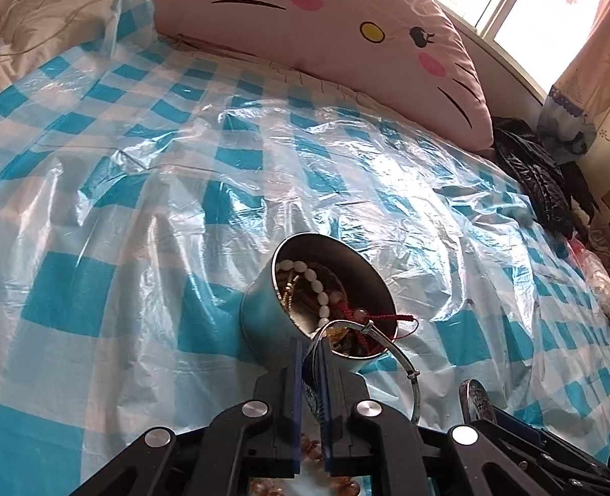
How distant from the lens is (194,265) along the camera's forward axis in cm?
20.7

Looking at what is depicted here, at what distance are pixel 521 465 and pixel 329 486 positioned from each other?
0.107 meters

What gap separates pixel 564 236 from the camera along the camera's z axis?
771mm

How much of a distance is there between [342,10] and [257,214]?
27.72 inches

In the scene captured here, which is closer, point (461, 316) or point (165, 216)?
point (165, 216)

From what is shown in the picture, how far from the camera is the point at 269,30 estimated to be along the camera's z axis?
0.641 m

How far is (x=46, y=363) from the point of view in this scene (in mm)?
120

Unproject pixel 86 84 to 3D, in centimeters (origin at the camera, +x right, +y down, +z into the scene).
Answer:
(-30.6, -23.8, 31.7)

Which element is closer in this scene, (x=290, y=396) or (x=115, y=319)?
(x=290, y=396)

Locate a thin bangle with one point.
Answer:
(388, 344)

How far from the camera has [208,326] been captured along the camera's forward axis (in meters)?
0.184

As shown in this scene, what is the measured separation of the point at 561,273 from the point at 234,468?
82.8 cm

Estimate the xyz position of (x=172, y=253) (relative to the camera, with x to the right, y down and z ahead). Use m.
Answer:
(-0.092, 0.003, 0.204)

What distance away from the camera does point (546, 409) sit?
0.796 ft

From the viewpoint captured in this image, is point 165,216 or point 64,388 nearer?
point 64,388

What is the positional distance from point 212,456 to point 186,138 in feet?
1.178

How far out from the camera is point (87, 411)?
4.55 inches

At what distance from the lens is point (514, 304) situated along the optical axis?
0.343m
